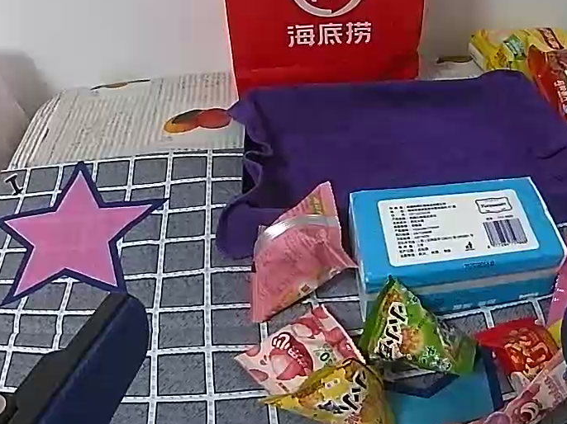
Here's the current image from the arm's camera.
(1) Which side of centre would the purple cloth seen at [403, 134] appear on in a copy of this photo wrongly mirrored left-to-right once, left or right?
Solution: Left.
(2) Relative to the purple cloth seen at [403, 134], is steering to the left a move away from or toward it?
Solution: Away from.
